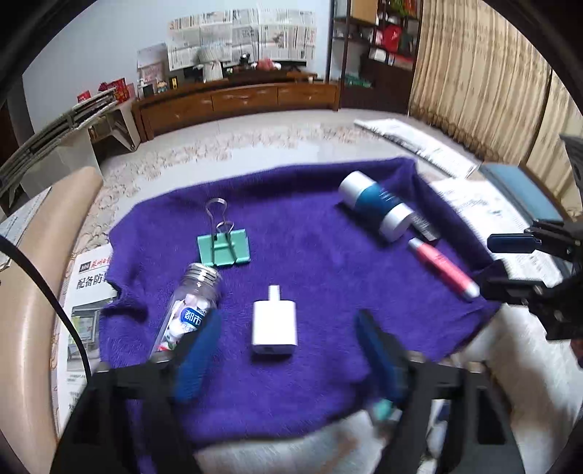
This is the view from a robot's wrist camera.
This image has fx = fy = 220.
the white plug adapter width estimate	25 mm
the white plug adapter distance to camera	131 mm
